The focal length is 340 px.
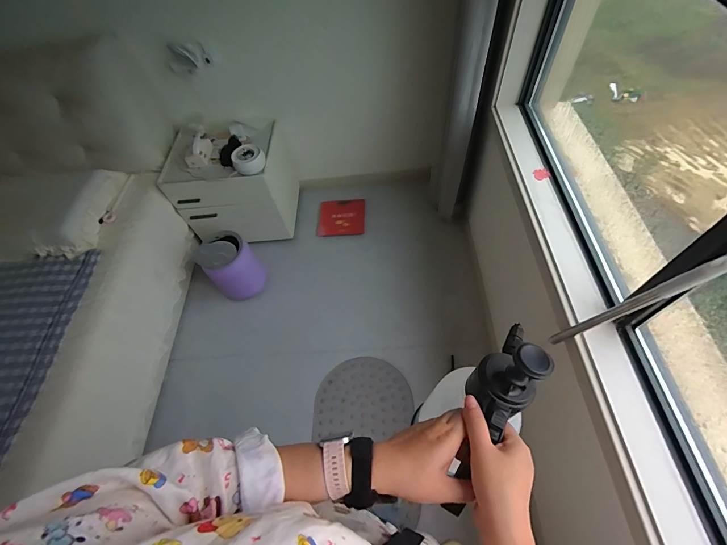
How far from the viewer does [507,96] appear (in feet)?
4.03

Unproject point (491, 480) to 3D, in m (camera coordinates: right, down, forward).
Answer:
(0.126, 0.205, 0.336)

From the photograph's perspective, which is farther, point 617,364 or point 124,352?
point 124,352

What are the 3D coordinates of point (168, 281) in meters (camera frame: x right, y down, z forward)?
(-0.902, 0.041, 1.575)

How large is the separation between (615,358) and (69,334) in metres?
1.60

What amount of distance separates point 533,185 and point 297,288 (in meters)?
1.36

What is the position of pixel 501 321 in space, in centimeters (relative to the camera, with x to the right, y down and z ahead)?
(60.6, 21.5, 149.4)

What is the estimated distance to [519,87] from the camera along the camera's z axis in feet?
3.95

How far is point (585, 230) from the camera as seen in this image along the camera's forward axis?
94.3 centimetres

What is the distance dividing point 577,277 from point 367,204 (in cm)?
131.7

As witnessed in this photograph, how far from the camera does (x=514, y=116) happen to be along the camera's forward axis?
4.012 ft

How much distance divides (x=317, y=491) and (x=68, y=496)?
0.697 ft

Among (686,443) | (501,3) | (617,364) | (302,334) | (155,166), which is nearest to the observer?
(686,443)

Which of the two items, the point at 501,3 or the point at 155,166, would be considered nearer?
the point at 501,3

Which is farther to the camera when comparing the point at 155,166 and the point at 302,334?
the point at 302,334

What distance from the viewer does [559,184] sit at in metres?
1.04

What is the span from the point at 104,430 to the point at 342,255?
4.307 feet

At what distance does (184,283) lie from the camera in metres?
1.66

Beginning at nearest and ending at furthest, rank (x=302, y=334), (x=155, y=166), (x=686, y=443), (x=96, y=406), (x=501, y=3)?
1. (x=686, y=443)
2. (x=501, y=3)
3. (x=96, y=406)
4. (x=155, y=166)
5. (x=302, y=334)

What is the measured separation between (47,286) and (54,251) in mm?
143

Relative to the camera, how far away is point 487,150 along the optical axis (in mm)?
1431

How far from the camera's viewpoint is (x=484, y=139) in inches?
55.34

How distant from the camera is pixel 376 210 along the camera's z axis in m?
2.00
